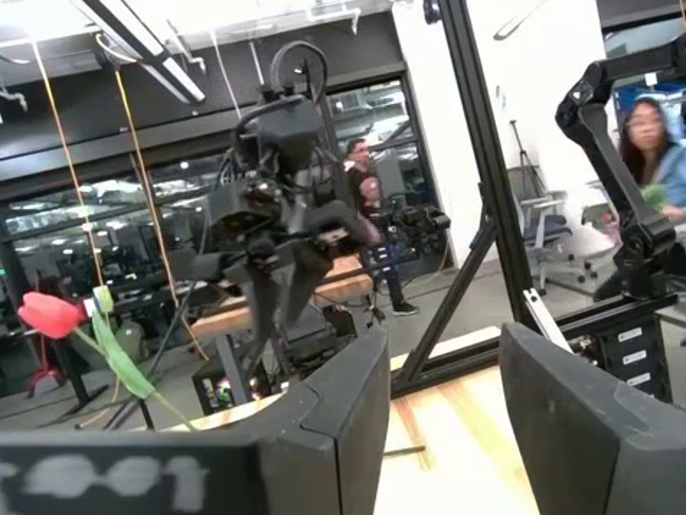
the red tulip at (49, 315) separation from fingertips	0.441 m
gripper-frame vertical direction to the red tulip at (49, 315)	down
